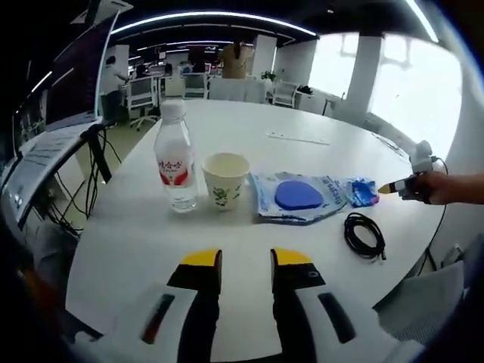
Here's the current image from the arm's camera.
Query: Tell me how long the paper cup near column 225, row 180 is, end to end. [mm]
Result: It measures roughly 96 mm.
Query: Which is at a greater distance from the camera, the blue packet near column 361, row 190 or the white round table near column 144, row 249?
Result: The blue packet lies farther out.
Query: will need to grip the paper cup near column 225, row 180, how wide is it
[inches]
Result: Somewhere near 2.3 in.
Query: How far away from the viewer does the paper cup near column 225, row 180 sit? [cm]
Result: Around 22.4 cm.
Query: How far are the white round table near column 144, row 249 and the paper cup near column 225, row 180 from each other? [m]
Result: Roughly 0.166 m in a straight line.
